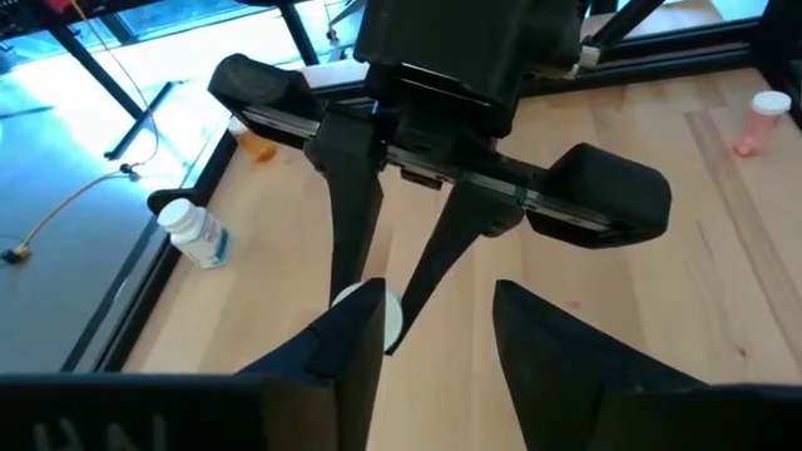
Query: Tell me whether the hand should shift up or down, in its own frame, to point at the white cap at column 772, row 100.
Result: To aim directly at the white cap at column 772, row 100, the end effector must shift, in its own frame, up.
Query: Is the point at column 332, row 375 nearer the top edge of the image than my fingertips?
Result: No.
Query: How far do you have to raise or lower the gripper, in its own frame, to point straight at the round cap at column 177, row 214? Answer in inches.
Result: The TCP, moving up or down in gripper coordinates to center on the round cap at column 177, row 214, needs to go 3.3 inches down.
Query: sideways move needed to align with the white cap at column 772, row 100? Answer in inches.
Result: Compared with the fingertips, the white cap at column 772, row 100 sits off to the side by 12.9 inches to the right.
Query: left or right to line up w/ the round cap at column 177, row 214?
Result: From the hand's current position, the round cap at column 177, row 214 is to the left.
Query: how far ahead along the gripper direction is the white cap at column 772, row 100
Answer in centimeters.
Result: The axial distance from the jaws to the white cap at column 772, row 100 is 29.1 centimeters.
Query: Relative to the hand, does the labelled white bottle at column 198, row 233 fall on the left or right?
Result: The side of the gripper that the labelled white bottle at column 198, row 233 is on is the left.
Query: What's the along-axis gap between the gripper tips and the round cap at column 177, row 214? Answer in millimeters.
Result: In the gripper's forward direction, the gap from the tips to the round cap at column 177, row 214 measures 338 millimeters.
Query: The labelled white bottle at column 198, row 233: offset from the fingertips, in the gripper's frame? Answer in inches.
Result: In the end effector's own frame, reaching the labelled white bottle at column 198, row 233 takes a move of 9.8 inches to the left, 4.3 inches down and 13.3 inches forward.
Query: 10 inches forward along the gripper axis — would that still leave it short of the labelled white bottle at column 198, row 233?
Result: Yes.
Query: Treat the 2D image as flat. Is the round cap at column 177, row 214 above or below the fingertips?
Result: The round cap at column 177, row 214 appears above the fingertips in the 2D image.
